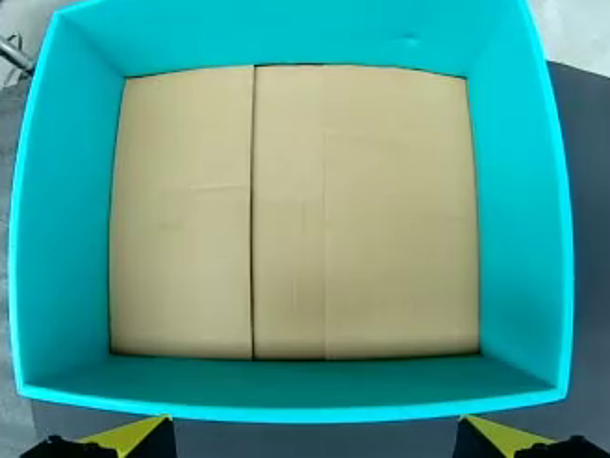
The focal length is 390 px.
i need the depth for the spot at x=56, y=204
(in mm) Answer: 266 millimetres
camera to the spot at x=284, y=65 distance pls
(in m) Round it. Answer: 0.37 metres
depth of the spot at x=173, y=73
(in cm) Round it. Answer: 37 centimetres
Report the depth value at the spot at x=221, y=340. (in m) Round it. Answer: 0.33 metres
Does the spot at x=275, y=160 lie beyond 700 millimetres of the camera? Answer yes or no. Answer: no
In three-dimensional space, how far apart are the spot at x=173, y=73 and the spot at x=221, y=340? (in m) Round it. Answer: 0.27 metres
